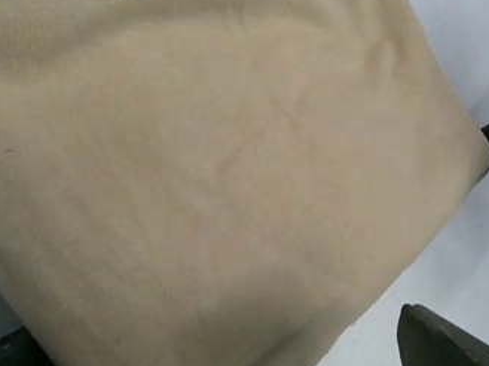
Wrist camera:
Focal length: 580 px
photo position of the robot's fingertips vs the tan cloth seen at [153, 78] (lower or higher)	lower
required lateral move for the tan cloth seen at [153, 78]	left
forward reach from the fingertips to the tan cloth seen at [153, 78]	47 millimeters
